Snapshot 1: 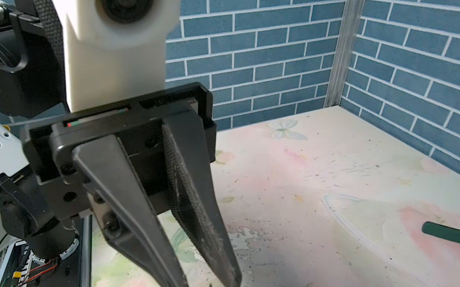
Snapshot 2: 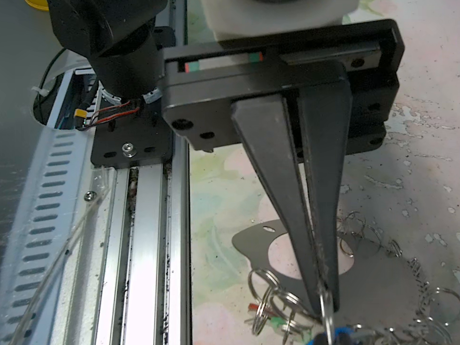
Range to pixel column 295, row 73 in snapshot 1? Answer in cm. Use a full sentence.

Pixel column 295, row 73 in snapshot 1 sits 81.7 cm from the camera.

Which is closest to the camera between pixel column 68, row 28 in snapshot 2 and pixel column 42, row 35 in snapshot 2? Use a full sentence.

Between pixel column 68, row 28 in snapshot 2 and pixel column 42, row 35 in snapshot 2, the one that comes first in depth is pixel column 68, row 28 in snapshot 2.

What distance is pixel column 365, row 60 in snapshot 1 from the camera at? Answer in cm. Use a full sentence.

Measured from the camera, pixel column 365, row 60 in snapshot 1 is 79.4 cm away.

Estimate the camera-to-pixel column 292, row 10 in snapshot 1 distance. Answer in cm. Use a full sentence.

Looking through the camera, pixel column 292, row 10 in snapshot 1 is about 72.7 cm away.

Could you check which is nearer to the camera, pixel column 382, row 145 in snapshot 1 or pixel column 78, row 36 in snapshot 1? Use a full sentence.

In the comparison between pixel column 382, row 145 in snapshot 1 and pixel column 78, row 36 in snapshot 1, the closer to the camera is pixel column 78, row 36 in snapshot 1.

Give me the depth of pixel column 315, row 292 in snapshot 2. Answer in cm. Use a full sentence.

Pixel column 315, row 292 in snapshot 2 is at a depth of 11.5 cm.

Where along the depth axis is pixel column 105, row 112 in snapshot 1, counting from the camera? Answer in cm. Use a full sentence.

The z-distance from the camera to pixel column 105, row 112 in snapshot 1 is 13.7 cm.

